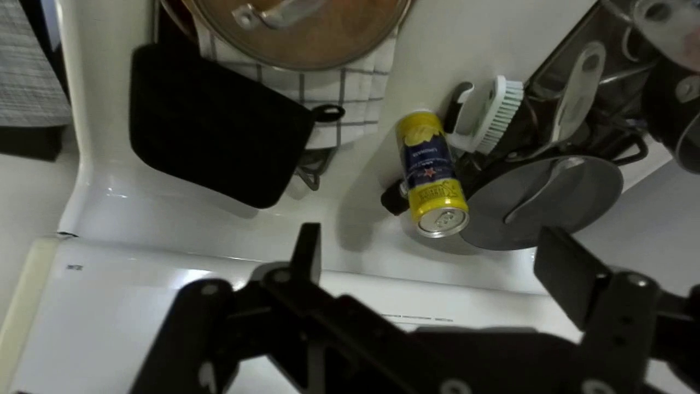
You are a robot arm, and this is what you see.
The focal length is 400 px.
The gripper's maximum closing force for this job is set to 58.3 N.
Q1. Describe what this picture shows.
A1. A gripper is over a white surface holding assorted kitchen items, including a yellow and blue can, a scrub brush, a black pad or mitt, a checkered cloth and some cookware.

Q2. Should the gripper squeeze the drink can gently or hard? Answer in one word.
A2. Gently

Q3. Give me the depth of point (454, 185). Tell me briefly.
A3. The camera is 16.0 in from point (454, 185).

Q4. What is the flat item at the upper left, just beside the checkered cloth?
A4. It is a black pad or mitt with a small loop at one corner.

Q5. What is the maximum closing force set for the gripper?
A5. 58.3 N

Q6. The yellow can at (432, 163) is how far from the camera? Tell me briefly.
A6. The depth is 16.5 in.

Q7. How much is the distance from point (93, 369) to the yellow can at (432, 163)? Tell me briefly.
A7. About 15.3 in apart.

